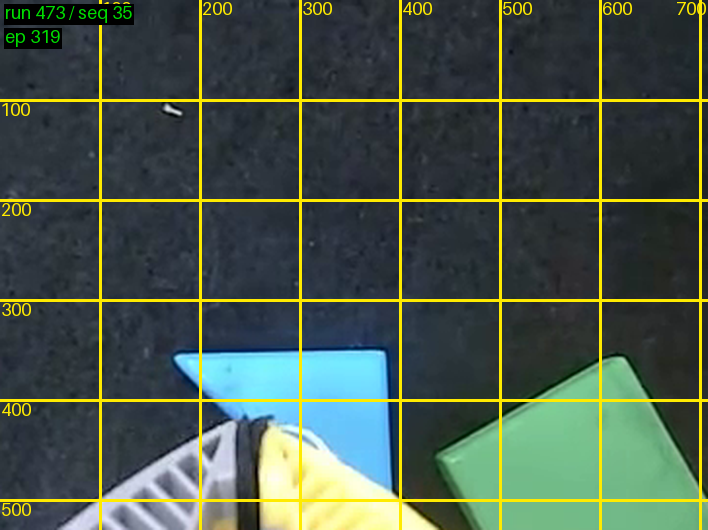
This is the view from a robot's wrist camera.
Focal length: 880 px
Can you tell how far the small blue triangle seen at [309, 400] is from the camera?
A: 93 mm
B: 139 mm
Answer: B
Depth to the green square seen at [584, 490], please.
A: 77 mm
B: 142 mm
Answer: B
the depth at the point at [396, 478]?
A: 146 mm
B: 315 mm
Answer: A
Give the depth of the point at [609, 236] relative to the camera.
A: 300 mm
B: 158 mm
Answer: B
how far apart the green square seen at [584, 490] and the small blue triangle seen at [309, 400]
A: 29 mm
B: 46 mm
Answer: B
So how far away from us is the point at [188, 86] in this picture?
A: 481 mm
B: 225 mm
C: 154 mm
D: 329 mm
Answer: C
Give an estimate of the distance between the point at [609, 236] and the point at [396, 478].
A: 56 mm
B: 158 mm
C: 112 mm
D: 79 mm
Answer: A
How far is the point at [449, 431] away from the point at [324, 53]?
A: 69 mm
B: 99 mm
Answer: A
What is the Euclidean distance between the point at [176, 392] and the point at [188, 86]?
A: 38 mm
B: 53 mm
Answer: B
